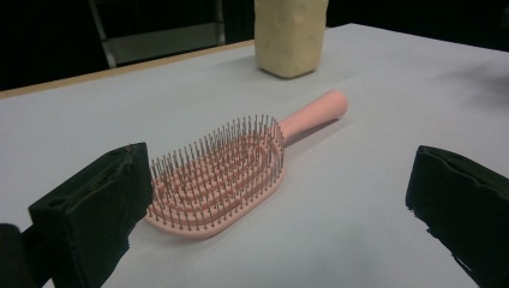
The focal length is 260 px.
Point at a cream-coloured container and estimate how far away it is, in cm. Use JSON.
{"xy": [291, 19], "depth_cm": 33.0}
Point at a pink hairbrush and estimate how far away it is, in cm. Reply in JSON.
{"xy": [214, 178], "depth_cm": 19.1}
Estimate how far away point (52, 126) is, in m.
0.285
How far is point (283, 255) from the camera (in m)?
0.160
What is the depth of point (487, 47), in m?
0.584
